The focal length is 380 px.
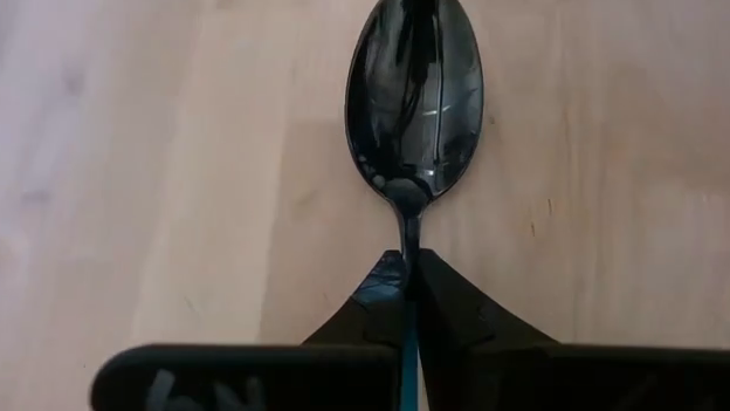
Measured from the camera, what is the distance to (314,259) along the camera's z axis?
117 millimetres

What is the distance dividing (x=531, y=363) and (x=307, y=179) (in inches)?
3.76

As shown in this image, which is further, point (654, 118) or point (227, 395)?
point (654, 118)

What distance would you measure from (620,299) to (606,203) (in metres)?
0.026

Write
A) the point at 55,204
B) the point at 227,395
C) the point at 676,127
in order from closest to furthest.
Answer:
the point at 227,395
the point at 676,127
the point at 55,204

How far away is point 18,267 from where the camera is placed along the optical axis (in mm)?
138

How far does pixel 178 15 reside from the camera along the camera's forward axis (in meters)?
0.154

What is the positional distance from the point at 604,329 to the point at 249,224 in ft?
0.351

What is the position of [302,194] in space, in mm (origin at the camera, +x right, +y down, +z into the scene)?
(-20, -3, 123)

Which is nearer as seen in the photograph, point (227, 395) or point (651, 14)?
point (227, 395)

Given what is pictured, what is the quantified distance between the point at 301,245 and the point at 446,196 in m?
0.047

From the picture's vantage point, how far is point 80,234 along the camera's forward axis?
0.136 meters

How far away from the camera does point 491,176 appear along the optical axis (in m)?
0.113

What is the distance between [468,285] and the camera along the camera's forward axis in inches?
3.24

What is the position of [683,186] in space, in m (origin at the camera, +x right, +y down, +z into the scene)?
(0.088, -0.005, 0.102)

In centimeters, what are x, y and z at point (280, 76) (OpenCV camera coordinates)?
(-3.1, -4.6, 13.7)

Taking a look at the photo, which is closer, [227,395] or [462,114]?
[227,395]

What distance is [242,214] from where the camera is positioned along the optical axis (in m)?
0.126

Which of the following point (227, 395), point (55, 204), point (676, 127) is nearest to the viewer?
point (227, 395)

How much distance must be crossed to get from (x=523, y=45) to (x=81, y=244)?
0.547ft

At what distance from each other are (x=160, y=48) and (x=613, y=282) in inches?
6.97

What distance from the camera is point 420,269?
0.092m

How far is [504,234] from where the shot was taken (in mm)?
108
